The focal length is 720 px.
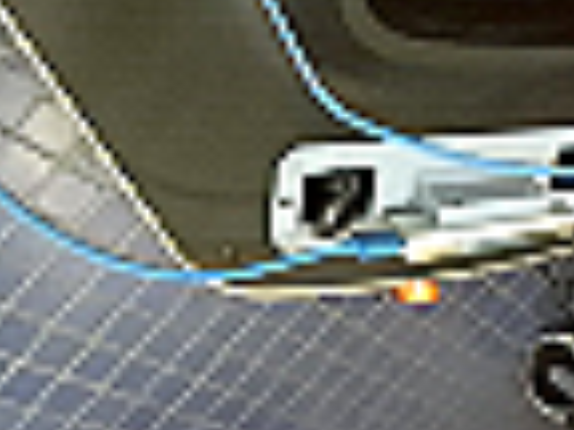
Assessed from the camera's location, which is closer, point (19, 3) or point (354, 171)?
point (19, 3)

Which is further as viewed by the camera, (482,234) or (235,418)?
(235,418)

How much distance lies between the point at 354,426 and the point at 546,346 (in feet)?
1.124

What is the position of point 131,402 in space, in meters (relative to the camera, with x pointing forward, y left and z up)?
(0.833, 0.177, -0.214)

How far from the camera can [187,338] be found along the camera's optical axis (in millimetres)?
813

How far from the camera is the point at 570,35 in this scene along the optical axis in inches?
13.47

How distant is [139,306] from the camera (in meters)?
0.762

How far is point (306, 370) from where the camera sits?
0.933m

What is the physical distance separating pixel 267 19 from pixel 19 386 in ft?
1.948

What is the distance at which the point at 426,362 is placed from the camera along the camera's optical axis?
1032 mm

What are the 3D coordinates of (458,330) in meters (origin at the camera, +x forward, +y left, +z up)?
(1.023, -0.248, -0.166)

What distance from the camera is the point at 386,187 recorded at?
34.9 cm

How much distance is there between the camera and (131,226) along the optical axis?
0.702 m

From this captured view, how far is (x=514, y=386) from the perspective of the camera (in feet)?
3.843

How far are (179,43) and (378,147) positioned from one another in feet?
0.357

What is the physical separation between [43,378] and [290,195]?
1.751 feet

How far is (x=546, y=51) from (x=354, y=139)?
0.320 feet

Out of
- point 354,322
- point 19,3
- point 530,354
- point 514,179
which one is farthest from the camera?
point 530,354

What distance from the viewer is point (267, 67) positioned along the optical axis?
0.298 meters

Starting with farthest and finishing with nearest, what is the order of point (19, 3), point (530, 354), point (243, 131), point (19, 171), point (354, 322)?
point (530, 354), point (354, 322), point (19, 171), point (243, 131), point (19, 3)

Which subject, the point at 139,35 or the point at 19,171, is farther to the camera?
the point at 19,171

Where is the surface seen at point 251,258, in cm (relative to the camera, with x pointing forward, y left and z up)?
(33.4, 1.6, -2.0)

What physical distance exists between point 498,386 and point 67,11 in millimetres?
1050
